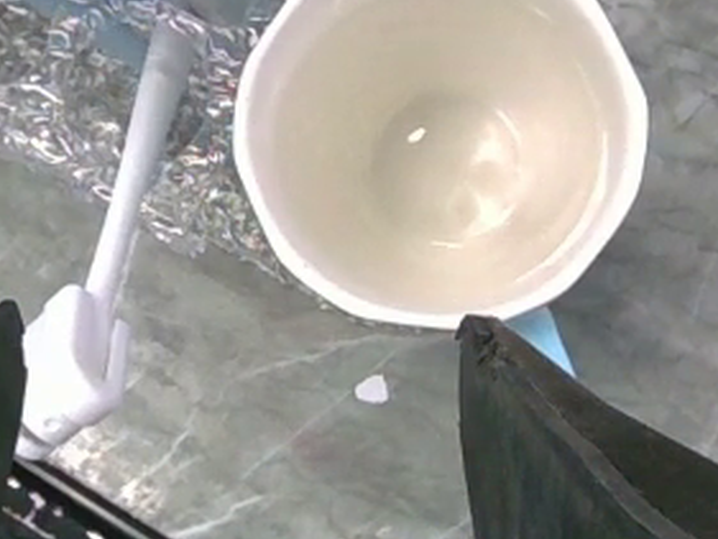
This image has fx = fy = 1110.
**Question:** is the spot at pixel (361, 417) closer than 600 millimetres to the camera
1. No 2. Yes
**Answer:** 2

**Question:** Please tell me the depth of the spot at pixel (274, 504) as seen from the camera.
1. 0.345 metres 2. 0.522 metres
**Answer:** 1

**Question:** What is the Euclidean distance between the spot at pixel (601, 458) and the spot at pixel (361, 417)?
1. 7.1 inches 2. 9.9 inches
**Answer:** 2

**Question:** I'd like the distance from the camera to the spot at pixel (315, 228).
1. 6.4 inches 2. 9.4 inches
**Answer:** 2

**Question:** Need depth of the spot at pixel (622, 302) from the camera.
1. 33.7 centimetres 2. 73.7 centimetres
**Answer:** 1

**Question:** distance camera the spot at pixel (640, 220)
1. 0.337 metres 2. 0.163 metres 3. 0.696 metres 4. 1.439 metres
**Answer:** 1

